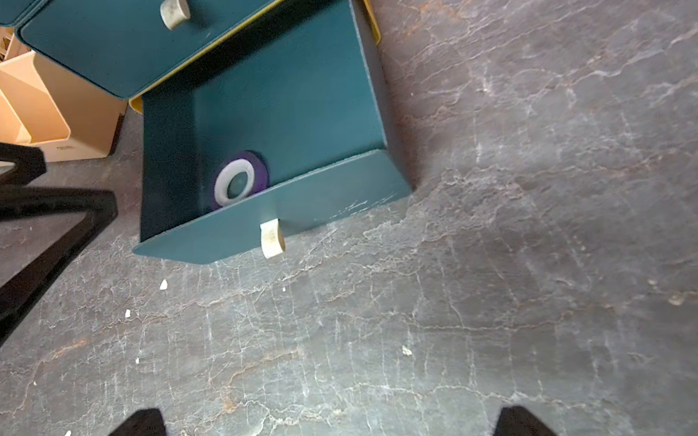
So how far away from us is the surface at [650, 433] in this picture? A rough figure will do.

approximately 0.17 m

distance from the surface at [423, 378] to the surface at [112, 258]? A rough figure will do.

approximately 0.31 m

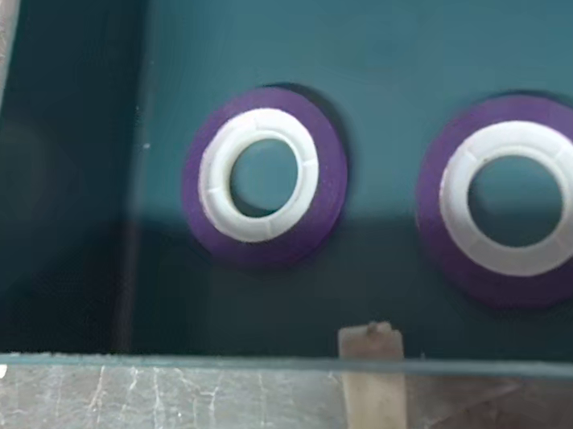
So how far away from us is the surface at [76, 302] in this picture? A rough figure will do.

approximately 0.17 m

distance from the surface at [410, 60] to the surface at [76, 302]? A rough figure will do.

approximately 0.12 m

